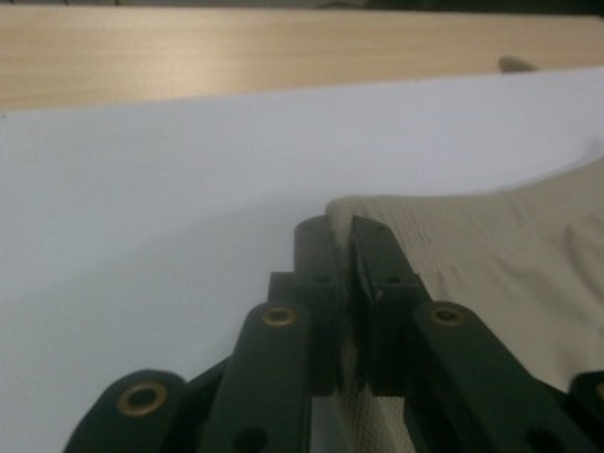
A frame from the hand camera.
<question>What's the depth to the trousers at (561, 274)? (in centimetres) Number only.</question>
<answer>17.4</answer>
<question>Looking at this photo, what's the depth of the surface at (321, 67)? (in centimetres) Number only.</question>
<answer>25.6</answer>
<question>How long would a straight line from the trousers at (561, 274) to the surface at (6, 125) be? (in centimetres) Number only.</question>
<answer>22.4</answer>
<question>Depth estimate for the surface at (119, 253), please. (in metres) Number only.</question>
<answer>0.129</answer>
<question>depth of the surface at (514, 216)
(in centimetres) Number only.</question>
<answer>18.7</answer>
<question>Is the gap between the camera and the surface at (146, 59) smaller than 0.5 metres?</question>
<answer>Yep.</answer>
